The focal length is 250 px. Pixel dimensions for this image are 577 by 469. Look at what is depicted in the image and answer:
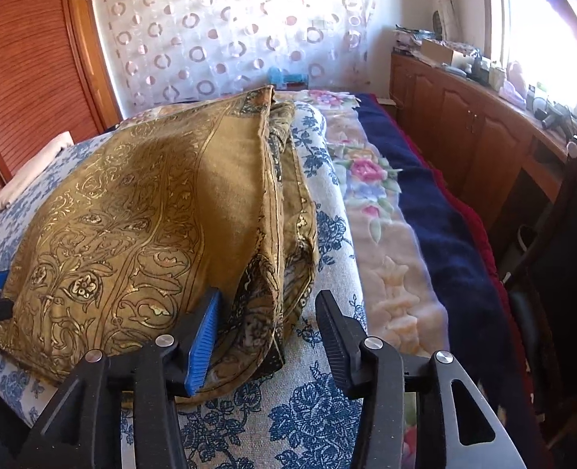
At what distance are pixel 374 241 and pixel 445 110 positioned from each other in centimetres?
120.2

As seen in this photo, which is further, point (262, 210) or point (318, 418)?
point (262, 210)

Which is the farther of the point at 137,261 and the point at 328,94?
the point at 328,94

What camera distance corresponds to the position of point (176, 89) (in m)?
1.719

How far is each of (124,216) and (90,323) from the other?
0.315 ft

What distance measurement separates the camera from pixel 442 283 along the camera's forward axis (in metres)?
0.410

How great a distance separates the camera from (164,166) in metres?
0.184

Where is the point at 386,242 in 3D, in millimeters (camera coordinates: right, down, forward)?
(208, 17, 495)

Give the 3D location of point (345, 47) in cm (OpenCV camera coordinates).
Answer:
(48.6, -146.5, 150.7)

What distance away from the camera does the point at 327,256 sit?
6.05 inches

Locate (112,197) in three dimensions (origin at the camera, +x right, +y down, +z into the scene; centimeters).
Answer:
(-16.3, -3.5, 18.7)

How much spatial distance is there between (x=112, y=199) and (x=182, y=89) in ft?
6.897

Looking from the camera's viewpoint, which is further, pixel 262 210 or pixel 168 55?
pixel 168 55

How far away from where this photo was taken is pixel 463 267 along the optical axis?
1.386ft

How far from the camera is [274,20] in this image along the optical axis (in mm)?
1367

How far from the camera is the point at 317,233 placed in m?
0.162

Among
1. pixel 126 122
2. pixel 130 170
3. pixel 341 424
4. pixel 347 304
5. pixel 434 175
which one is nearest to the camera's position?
pixel 341 424

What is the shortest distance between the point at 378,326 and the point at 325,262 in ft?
0.953

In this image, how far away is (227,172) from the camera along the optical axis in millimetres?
152

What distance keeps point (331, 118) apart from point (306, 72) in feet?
3.571

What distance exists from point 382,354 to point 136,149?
1.007 feet

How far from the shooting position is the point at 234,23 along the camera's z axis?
4.468 ft

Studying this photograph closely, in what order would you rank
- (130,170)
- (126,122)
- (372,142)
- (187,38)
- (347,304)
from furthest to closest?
1. (187,38)
2. (126,122)
3. (372,142)
4. (130,170)
5. (347,304)
